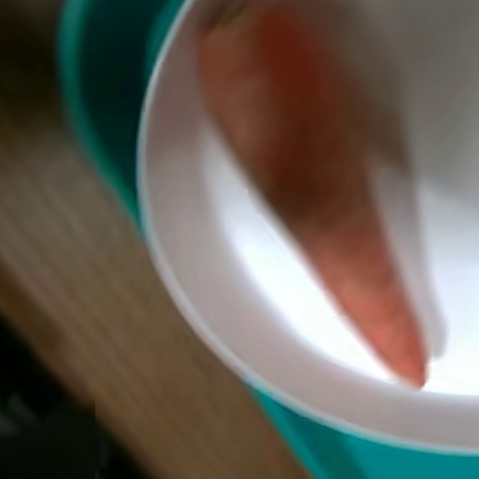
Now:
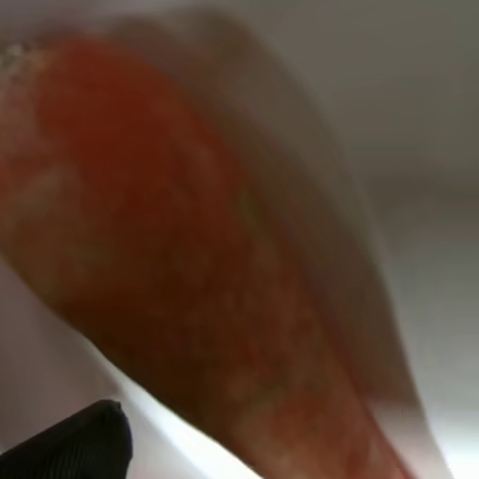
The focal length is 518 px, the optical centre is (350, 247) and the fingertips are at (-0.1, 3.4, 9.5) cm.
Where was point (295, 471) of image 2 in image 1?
[346, 279]
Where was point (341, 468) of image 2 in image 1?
[374, 283]
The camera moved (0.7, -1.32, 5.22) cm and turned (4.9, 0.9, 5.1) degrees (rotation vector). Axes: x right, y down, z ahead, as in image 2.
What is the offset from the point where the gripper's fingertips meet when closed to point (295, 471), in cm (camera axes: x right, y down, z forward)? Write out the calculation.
Same point in image 1: (346, 279)
Lens distortion: small
Corrected for the turn = (346, 279) rotated by (-4.9, -0.9, -5.1) degrees = (343, 324)
Parallax in y = 324 - 471 = -147 px
Pixels from centre = 324 - 247 = 77 px
Depth = (focal length × move down - pixels from centre × move ahead) / parallax = (518 × (-1.32) - 77 × 5.22) / (-147) = (-683.76 - 401.94) / (-147) = -1085.7 / (-147) = 7.4 cm
Right of the camera = (x - centre x) × depth / focal length = (295 - 350) × 7.4 / 518 = -0.8 cm
Down from the camera = (y - centre y) × depth / focal length = (471 - 247) × 7.4 / 518 = 3.2 cm
From the fingertips = (right, down, depth) - fingertips = (-0.8, 3.2, 7.4) - (-0.1, 3.4, 9.5) = (-0.7, -0.2, -2.1) cm
Between the fingers? maybe
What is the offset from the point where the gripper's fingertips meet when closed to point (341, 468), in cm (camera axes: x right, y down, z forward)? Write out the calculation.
Same point in image 1: (374, 283)
Lens distortion: small
Corrected for the turn = (374, 283) rotated by (-4.9, -0.9, -5.1) degrees = (371, 326)
Parallax in y = 326 - 468 = -142 px
Pixels from centre = 326 - 247 = 79 px
Depth = (focal length × move down - pixels from centre × move ahead) / parallax = (518 × (-1.32) - 79 × 5.22) / (-142) = (-683.76 - 412.38) / (-142) = -1096.14 / (-142) = 7.7 cm
Right of the camera = (x - centre x) × depth / focal length = (341 - 350) × 7.7 / 518 = -0.1 cm
Down from the camera = (y - centre y) × depth / focal length = (468 - 247) × 7.7 / 518 = 3.3 cm
From the fingertips = (right, down, depth) - fingertips = (-0.1, 3.3, 7.7) - (-0.1, 3.4, 9.5) = (0.0, -0.1, -1.8) cm
Between the fingers? yes
